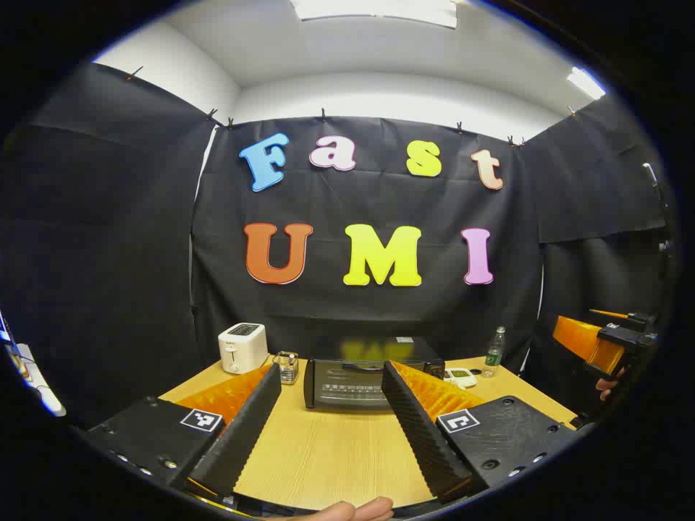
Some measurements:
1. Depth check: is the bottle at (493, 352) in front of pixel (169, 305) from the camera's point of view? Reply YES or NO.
YES
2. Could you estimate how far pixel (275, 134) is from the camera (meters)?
0.961
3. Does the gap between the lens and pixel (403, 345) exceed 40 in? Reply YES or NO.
NO
